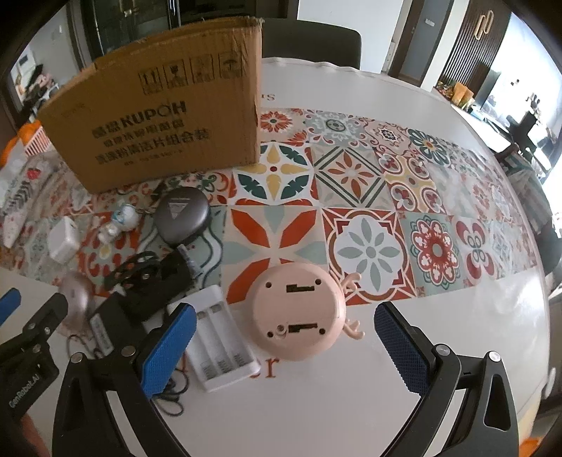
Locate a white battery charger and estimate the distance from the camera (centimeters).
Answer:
(220, 343), 14.8 centimeters

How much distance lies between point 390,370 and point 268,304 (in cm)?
12.7

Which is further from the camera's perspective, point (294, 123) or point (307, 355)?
point (294, 123)

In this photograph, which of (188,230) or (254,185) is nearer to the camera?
(188,230)

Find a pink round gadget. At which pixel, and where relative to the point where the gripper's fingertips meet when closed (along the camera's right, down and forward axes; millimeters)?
(299, 312), offset (9, 9, 6)

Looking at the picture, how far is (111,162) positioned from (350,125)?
12.87 inches

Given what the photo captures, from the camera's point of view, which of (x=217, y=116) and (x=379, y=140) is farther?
(x=379, y=140)

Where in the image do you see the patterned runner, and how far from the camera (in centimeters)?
[403,196], 23.2 centimeters

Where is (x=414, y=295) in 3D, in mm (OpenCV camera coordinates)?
(128, 53, 180)

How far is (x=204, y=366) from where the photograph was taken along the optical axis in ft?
0.449

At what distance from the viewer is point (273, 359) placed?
0.498 ft

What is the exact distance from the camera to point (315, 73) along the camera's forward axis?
380 mm

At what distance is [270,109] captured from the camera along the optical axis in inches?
11.38

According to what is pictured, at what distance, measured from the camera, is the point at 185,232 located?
0.550ft

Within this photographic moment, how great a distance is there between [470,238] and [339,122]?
25.7cm

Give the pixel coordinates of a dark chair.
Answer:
[312,42]

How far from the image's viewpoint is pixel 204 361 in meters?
0.139

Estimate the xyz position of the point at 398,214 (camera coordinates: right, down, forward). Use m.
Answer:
(0.129, -0.031, 0.219)

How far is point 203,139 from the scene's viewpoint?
18.3 cm

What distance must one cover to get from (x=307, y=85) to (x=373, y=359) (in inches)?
17.72

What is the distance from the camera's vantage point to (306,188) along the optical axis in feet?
0.730
